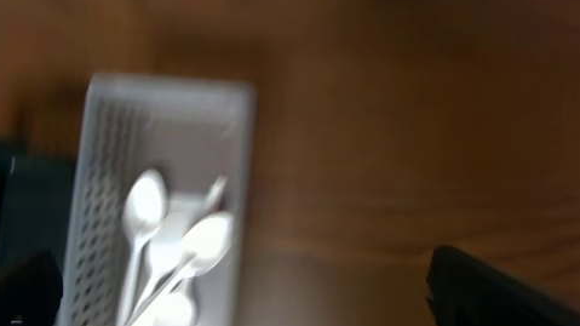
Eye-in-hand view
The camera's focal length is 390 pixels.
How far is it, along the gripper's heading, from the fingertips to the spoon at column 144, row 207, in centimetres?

~24 centimetres

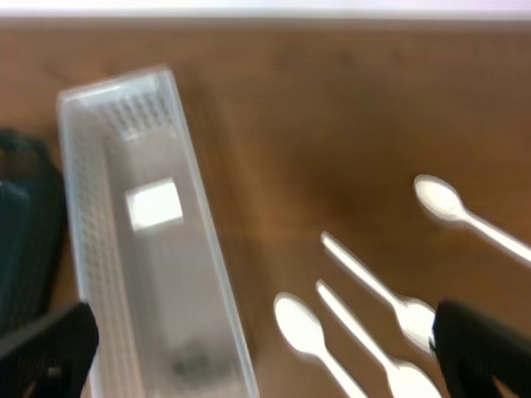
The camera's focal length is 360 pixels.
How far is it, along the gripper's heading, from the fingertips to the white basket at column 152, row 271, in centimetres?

~26 centimetres

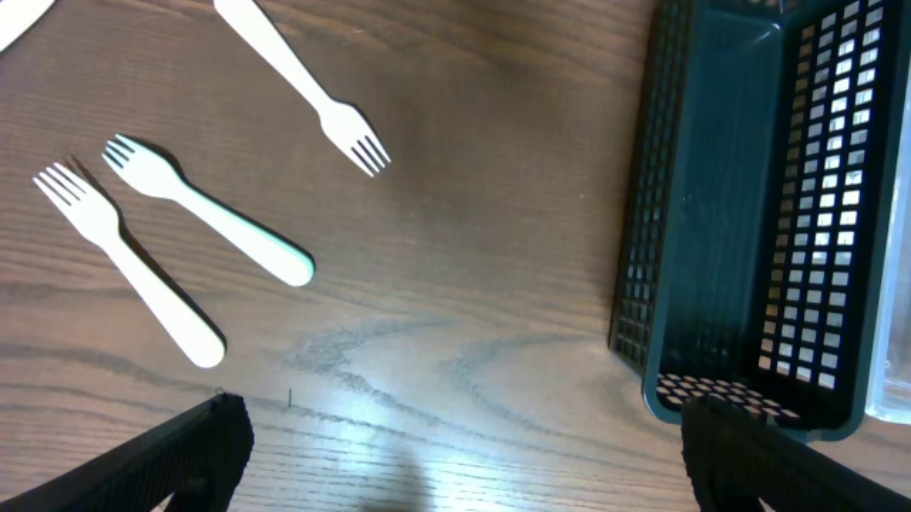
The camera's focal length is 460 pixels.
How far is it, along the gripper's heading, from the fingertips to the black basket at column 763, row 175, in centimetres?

~26 centimetres

